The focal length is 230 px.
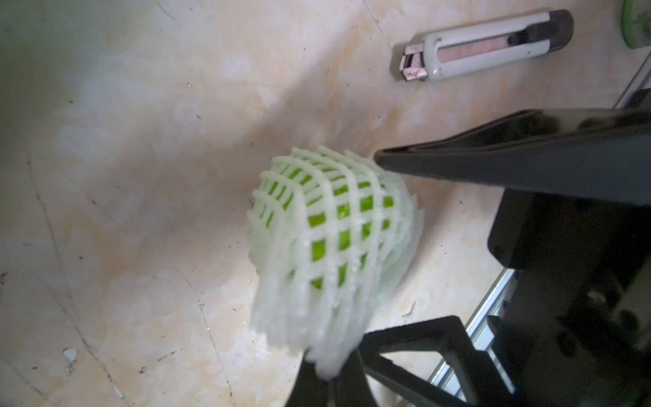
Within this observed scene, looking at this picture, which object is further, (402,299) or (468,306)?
(468,306)

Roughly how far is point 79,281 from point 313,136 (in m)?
0.146

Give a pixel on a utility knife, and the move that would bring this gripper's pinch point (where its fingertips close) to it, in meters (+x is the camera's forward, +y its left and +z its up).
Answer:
(485, 46), offset (0.071, -0.113, 0.156)

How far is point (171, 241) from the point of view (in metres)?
0.130

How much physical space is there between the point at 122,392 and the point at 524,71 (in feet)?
1.176

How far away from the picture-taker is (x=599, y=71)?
22.4 cm

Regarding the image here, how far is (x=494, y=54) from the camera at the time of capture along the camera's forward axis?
6.51 inches

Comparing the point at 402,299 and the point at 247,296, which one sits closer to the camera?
the point at 247,296

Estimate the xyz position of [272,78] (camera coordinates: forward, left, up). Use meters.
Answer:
(0.133, 0.033, 0.067)

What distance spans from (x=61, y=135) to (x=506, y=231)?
0.745 feet

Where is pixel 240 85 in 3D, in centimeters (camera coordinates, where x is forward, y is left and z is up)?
(12.8, 5.0, 6.1)

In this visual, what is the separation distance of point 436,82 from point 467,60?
2.3 centimetres

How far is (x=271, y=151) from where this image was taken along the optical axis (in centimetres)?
13.9

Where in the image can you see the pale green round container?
[638, 24]

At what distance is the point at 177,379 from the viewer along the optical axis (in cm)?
14.3

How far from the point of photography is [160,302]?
0.133 m

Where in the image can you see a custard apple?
(319, 248)

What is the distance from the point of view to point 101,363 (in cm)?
12.8

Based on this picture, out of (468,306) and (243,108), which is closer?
(243,108)

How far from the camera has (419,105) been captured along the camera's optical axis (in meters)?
0.166
